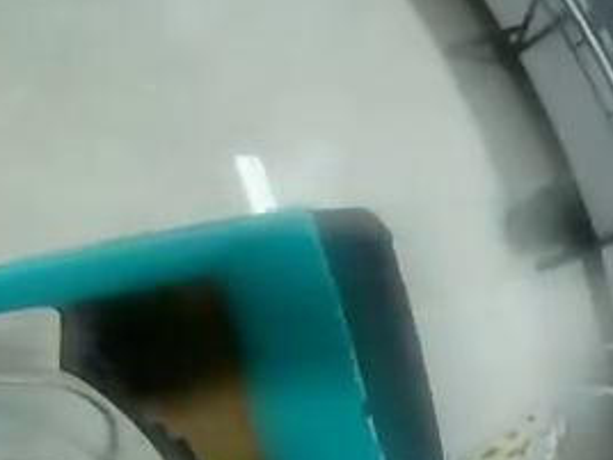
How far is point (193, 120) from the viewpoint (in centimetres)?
137.1

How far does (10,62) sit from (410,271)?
1418mm

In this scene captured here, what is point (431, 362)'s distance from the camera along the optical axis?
1567mm

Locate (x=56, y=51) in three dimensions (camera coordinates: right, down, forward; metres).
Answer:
(-0.693, -0.549, 1.210)

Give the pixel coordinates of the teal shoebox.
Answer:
[344,307]

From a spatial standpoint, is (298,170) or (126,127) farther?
(298,170)

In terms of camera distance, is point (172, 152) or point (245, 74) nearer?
point (172, 152)

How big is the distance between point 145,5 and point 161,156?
0.589 metres

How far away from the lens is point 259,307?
349 millimetres

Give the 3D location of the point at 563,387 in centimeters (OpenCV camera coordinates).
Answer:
(129.2, 68.4, 201.7)

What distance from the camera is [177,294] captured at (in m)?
0.376

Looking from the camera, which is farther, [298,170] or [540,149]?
[540,149]

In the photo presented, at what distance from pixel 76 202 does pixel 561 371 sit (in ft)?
7.122

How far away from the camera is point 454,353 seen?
164.5 centimetres

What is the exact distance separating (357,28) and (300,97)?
0.584 meters

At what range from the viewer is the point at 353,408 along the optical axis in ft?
0.905

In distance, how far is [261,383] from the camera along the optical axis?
0.363 meters

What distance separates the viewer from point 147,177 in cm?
123.5
